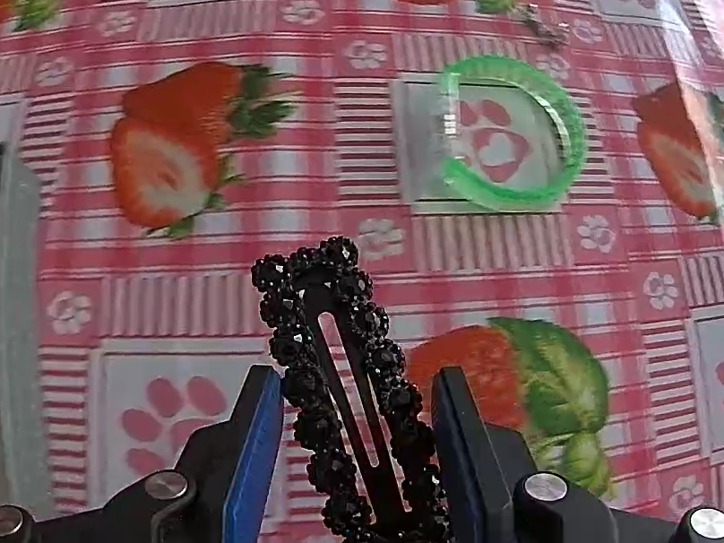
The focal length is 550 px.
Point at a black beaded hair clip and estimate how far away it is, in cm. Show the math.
Pixel: (383, 519)
Edge pixels: (294, 421), (413, 385)
Apparent span = sqrt((413 - 294)^2 + (421 - 385)^2) = 124 px
True span ≈ 2.8 cm
Distance from the camera = focal length * true span / apparent span = 550 * 2.8 / 124 = 12.4 cm
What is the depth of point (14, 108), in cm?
23.2
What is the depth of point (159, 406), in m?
0.191
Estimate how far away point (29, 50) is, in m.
0.244
